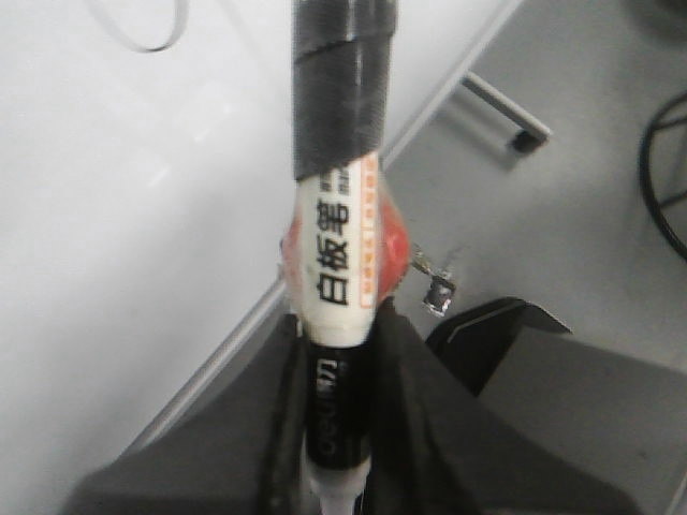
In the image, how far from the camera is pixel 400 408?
0.284 ft

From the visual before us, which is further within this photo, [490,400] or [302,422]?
[490,400]

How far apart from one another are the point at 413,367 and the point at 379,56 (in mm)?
56

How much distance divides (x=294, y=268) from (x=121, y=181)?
19.8cm

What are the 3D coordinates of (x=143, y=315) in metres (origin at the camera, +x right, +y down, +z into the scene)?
(-0.120, 0.049, 0.316)

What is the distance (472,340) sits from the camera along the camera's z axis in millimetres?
964

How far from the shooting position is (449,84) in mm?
442

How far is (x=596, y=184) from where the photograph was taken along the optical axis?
4.012 feet

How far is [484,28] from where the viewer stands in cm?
45.3

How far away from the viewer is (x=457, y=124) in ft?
4.025

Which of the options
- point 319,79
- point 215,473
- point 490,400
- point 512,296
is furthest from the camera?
point 512,296

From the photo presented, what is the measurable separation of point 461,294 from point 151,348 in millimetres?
869

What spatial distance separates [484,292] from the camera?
1.123 m

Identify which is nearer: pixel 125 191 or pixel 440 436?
pixel 440 436

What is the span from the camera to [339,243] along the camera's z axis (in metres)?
0.101

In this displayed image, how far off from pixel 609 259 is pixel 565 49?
1.738 ft

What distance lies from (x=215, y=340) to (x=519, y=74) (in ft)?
3.745

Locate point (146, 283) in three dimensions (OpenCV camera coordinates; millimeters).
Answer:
(-116, 29, 309)

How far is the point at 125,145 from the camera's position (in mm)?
266

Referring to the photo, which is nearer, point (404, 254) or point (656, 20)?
point (404, 254)

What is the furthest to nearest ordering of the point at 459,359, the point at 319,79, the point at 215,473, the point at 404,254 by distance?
the point at 459,359
the point at 404,254
the point at 319,79
the point at 215,473

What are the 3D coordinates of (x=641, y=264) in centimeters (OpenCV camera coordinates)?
(66.0, 6.8, 117.9)

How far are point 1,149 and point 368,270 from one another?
0.656 ft
